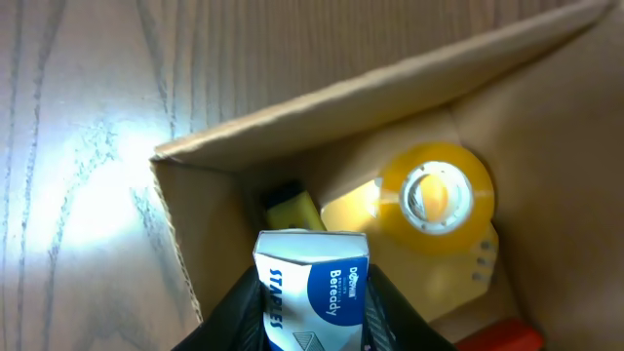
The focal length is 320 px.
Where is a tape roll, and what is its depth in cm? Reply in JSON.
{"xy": [436, 217], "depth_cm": 15.5}
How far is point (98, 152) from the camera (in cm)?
17.7
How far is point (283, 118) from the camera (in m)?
0.08
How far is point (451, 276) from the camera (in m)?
0.17
